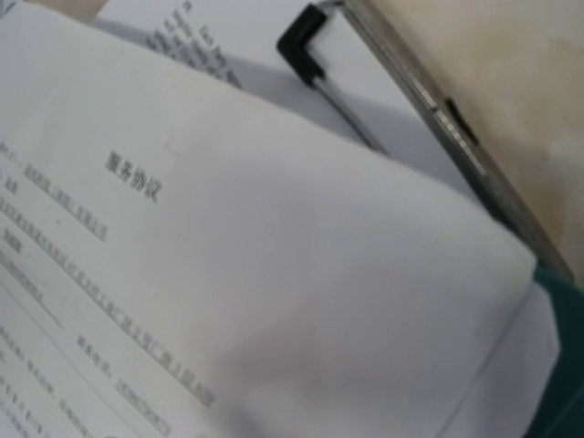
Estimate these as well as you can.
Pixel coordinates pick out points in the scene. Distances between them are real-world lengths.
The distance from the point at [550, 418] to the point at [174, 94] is 0.13 metres.
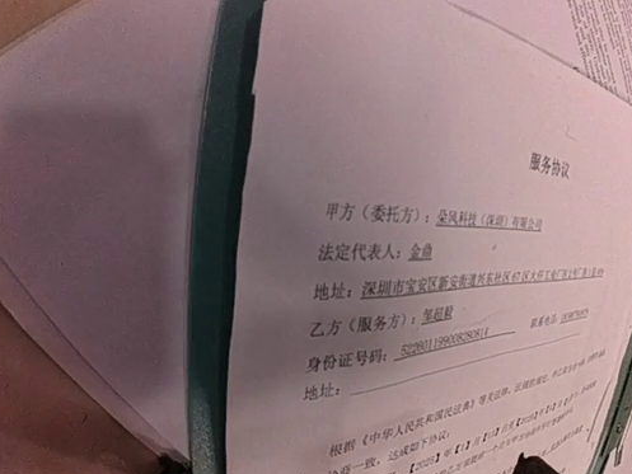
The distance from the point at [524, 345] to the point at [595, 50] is 0.13 metres.
